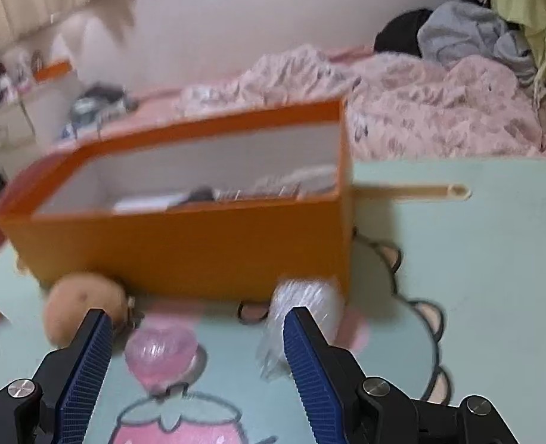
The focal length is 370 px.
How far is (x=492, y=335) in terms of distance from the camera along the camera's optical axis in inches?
5.89

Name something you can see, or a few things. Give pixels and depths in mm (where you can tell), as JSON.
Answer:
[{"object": "crumpled clear wrapper", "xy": [320, 298]}, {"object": "pale mint-green tabletop", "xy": [514, 269]}, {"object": "open orange box", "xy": [198, 245], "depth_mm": 174}]

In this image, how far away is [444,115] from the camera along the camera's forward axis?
695mm

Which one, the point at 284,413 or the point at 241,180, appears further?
the point at 241,180

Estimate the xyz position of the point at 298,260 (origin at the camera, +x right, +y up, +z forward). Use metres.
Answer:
(0.012, -0.018, 0.170)

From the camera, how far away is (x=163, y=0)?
129.2 cm

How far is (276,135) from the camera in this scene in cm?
26.7

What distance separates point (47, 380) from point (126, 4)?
1685mm

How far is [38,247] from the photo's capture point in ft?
0.696

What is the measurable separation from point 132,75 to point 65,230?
1.588 m

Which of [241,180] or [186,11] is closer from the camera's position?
[241,180]

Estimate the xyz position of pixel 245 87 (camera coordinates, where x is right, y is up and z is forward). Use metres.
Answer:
(-0.073, 0.413, 1.079)

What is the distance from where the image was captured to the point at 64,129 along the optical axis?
4.723ft

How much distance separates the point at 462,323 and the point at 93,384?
0.532 feet

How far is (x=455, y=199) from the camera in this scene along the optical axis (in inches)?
9.38

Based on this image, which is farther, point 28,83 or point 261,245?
point 28,83

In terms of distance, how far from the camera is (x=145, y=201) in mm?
317

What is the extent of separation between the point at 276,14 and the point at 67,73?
1014 millimetres
